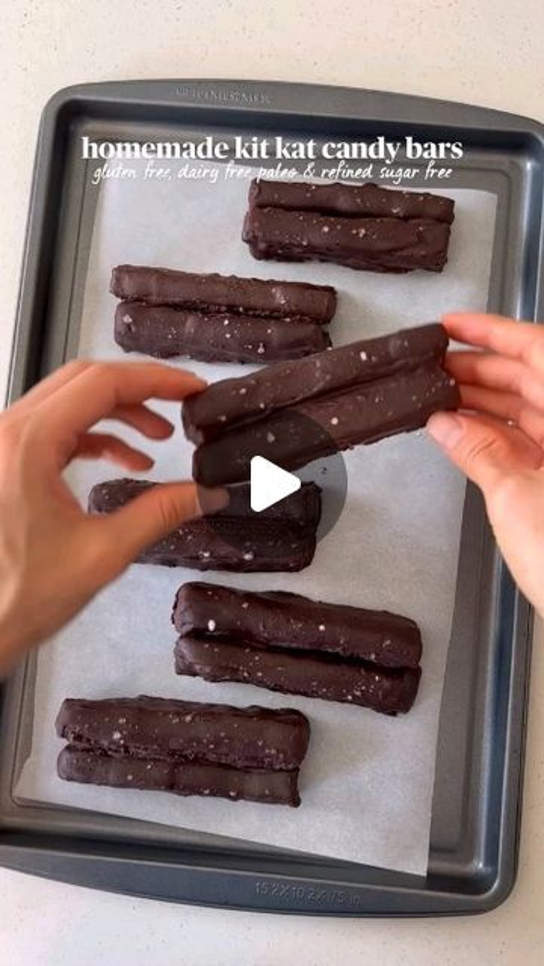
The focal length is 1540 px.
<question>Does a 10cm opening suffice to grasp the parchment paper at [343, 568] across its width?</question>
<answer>No.</answer>
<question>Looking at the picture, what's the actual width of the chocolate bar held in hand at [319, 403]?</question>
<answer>4.3cm.</answer>
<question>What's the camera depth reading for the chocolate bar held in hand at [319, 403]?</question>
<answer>68.2cm.</answer>
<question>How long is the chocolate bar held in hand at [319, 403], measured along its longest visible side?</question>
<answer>11.5cm.</answer>
